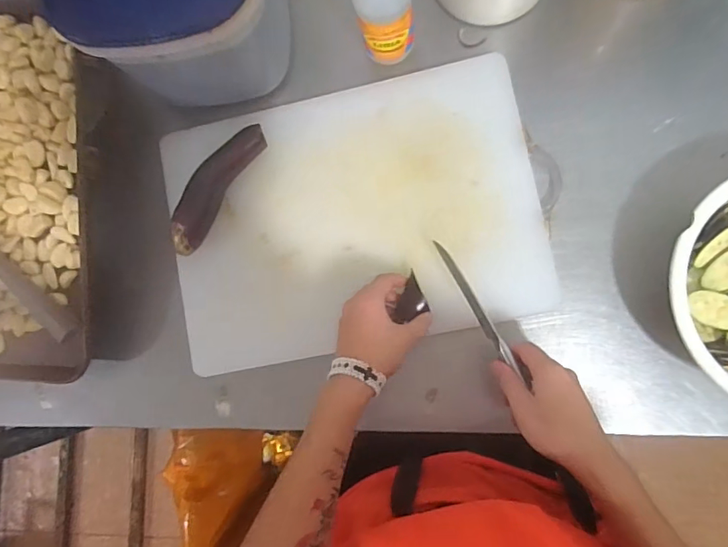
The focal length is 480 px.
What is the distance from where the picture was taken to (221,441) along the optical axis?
100.0 cm

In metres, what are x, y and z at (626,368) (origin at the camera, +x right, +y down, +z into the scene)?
(0.293, 0.105, 0.533)

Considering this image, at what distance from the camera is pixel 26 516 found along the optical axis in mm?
1430

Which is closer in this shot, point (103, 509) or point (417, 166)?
point (417, 166)

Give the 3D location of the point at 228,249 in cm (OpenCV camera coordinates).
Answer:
(-16.5, -2.9, 58.1)

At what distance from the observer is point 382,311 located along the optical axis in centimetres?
47.0

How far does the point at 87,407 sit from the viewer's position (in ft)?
1.984

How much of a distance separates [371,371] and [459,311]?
156 millimetres

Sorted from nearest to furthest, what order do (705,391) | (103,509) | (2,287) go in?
(705,391)
(2,287)
(103,509)

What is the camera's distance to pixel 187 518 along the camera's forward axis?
80.5 centimetres

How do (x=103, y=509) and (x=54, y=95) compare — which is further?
(x=103, y=509)

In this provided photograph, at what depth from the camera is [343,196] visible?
0.563 metres

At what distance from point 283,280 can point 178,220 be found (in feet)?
0.455

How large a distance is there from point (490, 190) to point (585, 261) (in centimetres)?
13.7

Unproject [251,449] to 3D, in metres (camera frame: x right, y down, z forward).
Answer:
(-0.244, 0.382, 1.035)

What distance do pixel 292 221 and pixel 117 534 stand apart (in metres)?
1.378

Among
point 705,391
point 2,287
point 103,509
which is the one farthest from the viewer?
point 103,509

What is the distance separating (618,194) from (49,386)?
73.0cm

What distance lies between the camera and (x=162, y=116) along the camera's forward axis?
2.045ft

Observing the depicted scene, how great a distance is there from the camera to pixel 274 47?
1.954 feet

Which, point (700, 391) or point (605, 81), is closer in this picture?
point (700, 391)

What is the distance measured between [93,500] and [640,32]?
172.8cm

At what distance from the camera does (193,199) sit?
0.557 meters
